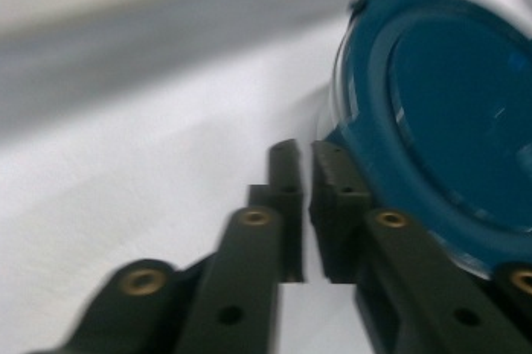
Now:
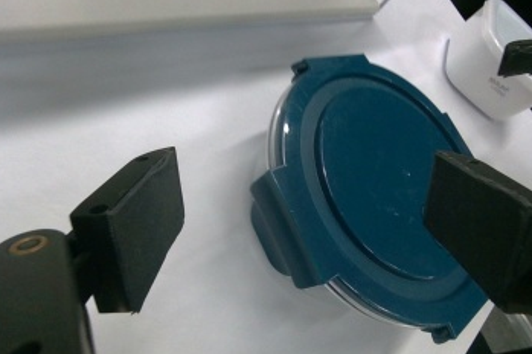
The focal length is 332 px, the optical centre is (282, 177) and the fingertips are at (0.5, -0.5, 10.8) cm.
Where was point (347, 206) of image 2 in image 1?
[431, 154]
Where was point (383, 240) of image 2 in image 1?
[475, 188]
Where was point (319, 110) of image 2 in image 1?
[386, 52]
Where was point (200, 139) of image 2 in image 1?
[256, 104]
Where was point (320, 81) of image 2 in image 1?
[383, 19]
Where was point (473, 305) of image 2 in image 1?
out of view
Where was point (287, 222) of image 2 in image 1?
[367, 177]
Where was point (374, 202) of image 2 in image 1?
[461, 146]
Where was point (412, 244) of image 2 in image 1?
[510, 191]
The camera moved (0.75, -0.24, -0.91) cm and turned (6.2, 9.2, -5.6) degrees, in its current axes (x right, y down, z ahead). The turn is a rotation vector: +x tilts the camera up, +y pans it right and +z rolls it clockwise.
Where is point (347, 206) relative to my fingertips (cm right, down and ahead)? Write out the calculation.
Same point in image 1: (431, 154)
Lens distortion: small
Corrected for the turn = (431, 154) rotated by (-6.2, -9.2, 5.6) degrees = (371, 202)
Disparity in x = 371 − 347 = 24 px
Pixels from centre = 371 − 282 = 89 px
Depth = (focal length × move right − pixels from centre × move ahead) ÷ disparity = (332 × 0.75 − 89 × (-0.91)) ÷ 24 = (249 − (-80.99)) ÷ 24 = 329.99 ÷ 24 = 13.7 cm
Right of the camera = (x − centre x) × depth ÷ focal length = (347 − 282) × 13.7 ÷ 332 = 2.7 cm
Down from the camera = (y − centre y) × depth ÷ focal length = (206 − 177) × 13.7 ÷ 332 = 1.2 cm
Offset = (right, down, depth) − fingertips = (2.7, 1.2, 13.7) − (0.5, -0.5, 10.8) = (2.2, 1.7, 2.9) cm
Between the fingers? no
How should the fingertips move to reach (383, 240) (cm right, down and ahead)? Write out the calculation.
Same point in image 1: (475, 188)
Lens distortion: small
Corrected for the turn = (475, 188) rotated by (-6.2, -9.2, 5.6) degrees = (408, 237)
Disparity in x = 408 − 383 = 25 px
Pixels from centre = 408 − 282 = 126 px
Depth = (focal length × move right − pixels from centre × move ahead) ÷ disparity = (332 × 0.75 − 126 × (-0.91)) ÷ 25 = (249 − (-114.66)) ÷ 25 = 363.66 ÷ 25 = 14.5 cm
Right of the camera = (x − centre x) × depth ÷ focal length = (383 − 282) × 14.5 ÷ 332 = 4.4 cm
Down from the camera = (y − centre y) × depth ÷ focal length = (240 − 177) × 14.5 ÷ 332 = 2.8 cm
Offset = (right, down, depth) − fingertips = (4.4, 2.8, 14.5) − (0.5, -0.5, 10.8) = (3.9, 3.3, 3.7) cm
Between the fingers? no
